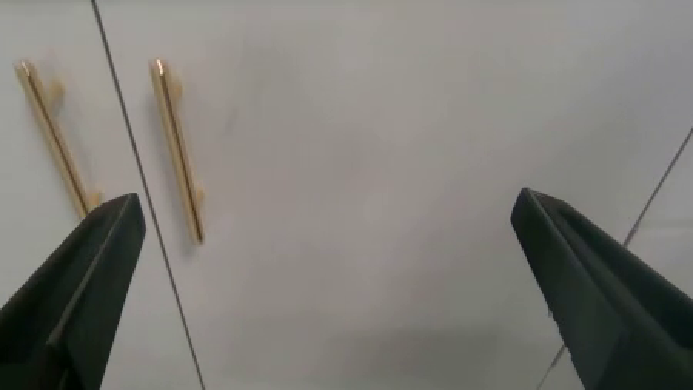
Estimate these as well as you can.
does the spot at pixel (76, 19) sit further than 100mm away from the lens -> yes
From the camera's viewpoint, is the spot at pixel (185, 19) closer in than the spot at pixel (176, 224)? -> yes
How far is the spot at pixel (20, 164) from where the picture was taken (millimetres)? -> Maybe 329mm.
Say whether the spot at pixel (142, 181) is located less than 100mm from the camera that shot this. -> no
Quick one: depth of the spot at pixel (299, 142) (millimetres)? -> 341mm from the camera.
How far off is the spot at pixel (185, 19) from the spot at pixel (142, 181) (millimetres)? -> Approximately 127mm.
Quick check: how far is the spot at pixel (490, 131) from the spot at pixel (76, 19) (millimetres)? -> The distance is about 265mm.
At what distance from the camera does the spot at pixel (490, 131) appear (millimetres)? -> 351mm or so.
